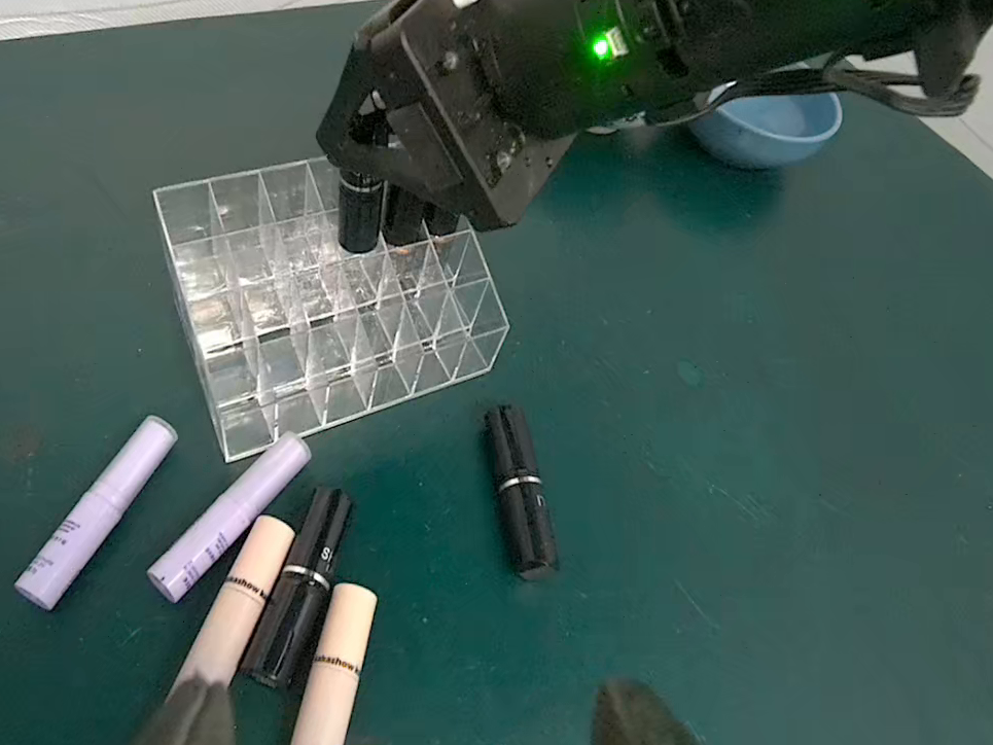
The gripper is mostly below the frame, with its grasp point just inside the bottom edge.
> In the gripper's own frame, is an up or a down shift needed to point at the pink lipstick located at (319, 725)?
Move the gripper down.
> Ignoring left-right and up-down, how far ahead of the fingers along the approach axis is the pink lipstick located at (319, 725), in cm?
It's 10.0 centimeters.
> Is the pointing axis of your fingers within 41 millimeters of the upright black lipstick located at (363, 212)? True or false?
true
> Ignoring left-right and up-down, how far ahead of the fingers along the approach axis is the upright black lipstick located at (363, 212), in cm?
The upright black lipstick located at (363, 212): 20.2 centimeters.
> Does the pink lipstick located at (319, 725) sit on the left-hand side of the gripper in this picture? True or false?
true
